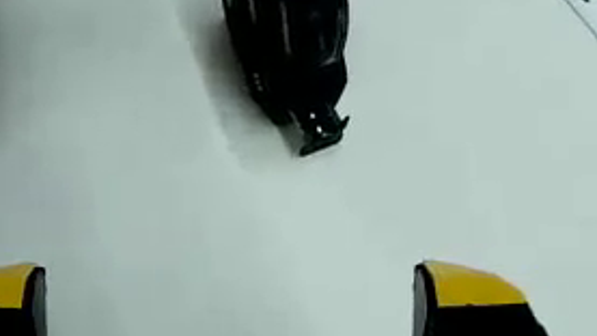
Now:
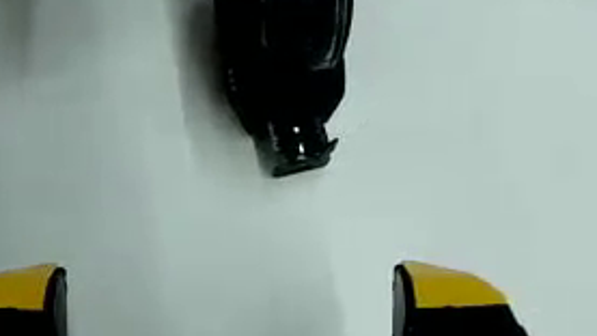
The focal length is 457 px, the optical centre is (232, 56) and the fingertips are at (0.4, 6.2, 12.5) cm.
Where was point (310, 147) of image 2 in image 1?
[325, 128]
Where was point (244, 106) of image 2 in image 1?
[268, 102]
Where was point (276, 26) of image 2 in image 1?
[295, 36]
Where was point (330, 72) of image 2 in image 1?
[335, 65]
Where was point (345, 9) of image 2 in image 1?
[344, 15]
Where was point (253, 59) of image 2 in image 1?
[277, 62]
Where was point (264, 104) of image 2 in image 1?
[284, 98]
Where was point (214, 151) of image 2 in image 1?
[248, 143]
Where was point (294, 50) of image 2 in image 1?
[308, 51]
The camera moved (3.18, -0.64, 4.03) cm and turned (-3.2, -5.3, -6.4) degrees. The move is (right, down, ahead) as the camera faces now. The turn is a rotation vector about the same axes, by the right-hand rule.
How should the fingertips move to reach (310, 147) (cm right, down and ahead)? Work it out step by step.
Same point in image 1: (325, 128)
Lens distortion: small
Without the rotation = (325, 128) rotated by (3.2, 5.3, 6.4) degrees = (362, 116)
Parallax in x = 362 - 310 = 52 px
Pixels from centre = 362 - 232 = 130 px
Depth = (focal length · move right - pixels from centre · move ahead) / parallax = (457 · 3.18 - 130 · 4.03) / 52 = (1453.26 - 523.9) / 52 = 929.36 / 52 = 17.9 cm
Right of the camera ≈ 3.1 cm
Down from the camera ≈ 3.7 cm
Offset = (right, down, depth) - fingertips = (3.1, 3.7, 17.9) - (0.4, 6.2, 12.5) = (2.7, -2.5, 5.4) cm
Would the fingertips close on that exact spot? no
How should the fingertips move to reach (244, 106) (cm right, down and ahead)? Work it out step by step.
Same point in image 1: (268, 102)
Lens distortion: small
Without the rotation = (268, 102) rotated by (3.2, 5.3, 6.4) degrees = (307, 83)
Parallax in x = 307 - 244 = 63 px
Pixels from centre = 307 - 232 = 75 px
Depth = (focal length · move right - pixels from centre · move ahead) / parallax = (457 · 3.18 - 75 · 4.03) / 63 = (1453.26 - 302.25) / 63 = 1151.01 / 63 = 18.3 cm
Right of the camera = (x - centre x) · depth / focal length = (244 - 232) · 18.3 / 457 = 0.5 cm
Down from the camera = (y - centre y) · depth / focal length = (106 - 56) · 18.3 / 457 = 2.0 cm
Offset = (right, down, depth) - fingertips = (0.5, 2.0, 18.3) - (0.4, 6.2, 12.5) = (0.1, -4.2, 5.8) cm
Would the fingertips close on that exact spot? no
